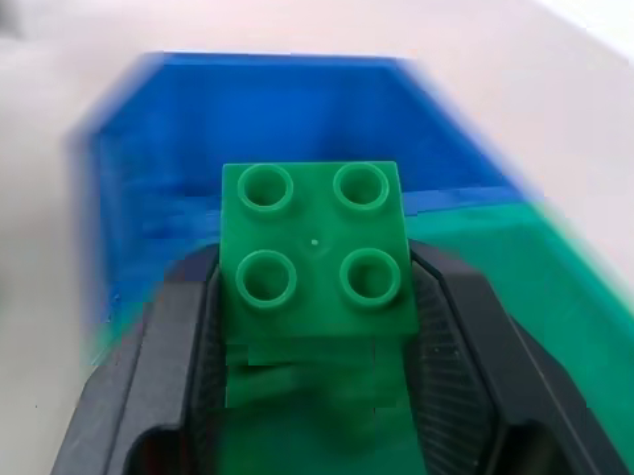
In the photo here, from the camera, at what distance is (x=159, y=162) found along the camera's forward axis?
0.812 ft

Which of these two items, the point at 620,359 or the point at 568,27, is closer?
the point at 620,359

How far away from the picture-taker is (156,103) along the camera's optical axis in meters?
0.241

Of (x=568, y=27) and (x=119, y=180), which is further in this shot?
(x=568, y=27)

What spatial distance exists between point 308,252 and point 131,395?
0.118 feet

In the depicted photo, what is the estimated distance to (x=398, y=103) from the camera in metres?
0.282

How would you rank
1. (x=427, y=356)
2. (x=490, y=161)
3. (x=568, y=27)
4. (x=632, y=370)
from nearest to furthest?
(x=427, y=356)
(x=632, y=370)
(x=490, y=161)
(x=568, y=27)

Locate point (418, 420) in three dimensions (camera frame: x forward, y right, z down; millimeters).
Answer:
(82, 15, 28)

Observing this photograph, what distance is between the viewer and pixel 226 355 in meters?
0.084

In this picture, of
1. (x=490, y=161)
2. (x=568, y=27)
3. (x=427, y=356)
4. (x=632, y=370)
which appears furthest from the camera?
(x=568, y=27)

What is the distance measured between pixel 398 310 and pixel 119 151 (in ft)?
0.622

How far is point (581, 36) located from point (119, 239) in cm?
65.9

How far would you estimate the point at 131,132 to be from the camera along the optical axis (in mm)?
244

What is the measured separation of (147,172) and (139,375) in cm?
18.9

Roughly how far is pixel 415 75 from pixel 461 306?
0.236m

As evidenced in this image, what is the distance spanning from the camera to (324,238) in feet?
0.283

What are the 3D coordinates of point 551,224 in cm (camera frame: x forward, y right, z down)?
(21.2, 9.2, -0.5)

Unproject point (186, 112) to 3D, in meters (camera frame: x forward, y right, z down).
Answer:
(0.252, -0.064, -0.062)

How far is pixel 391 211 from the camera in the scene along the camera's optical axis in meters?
0.089

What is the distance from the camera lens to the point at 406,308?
0.082 m

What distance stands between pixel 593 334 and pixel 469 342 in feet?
0.519

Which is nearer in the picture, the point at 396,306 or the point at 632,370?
the point at 396,306

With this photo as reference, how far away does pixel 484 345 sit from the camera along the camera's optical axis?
6.6cm
